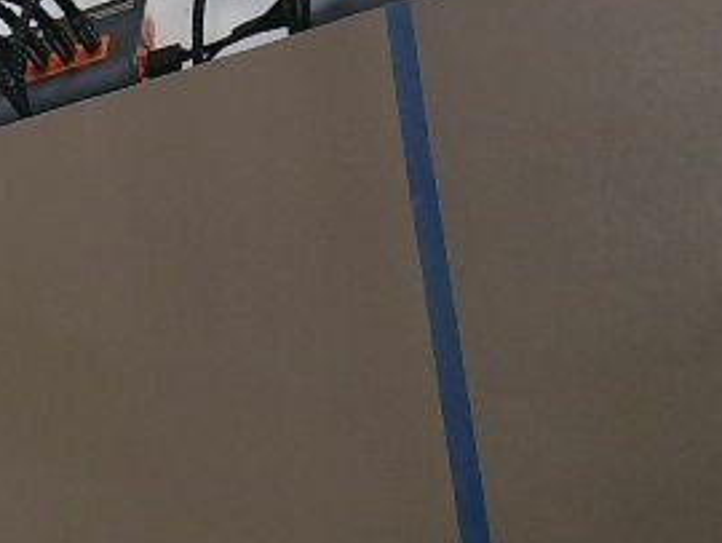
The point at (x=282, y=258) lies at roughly 46.9 cm from the camera.
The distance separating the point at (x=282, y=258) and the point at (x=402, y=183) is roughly 5.2 cm.
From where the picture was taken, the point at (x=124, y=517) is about 45.5 cm away.
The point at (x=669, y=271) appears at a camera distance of 42.6 cm.
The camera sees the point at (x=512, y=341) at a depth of 43.3 cm.
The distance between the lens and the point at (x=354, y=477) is 43.4 cm.
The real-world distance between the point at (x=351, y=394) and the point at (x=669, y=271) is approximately 11.4 cm.
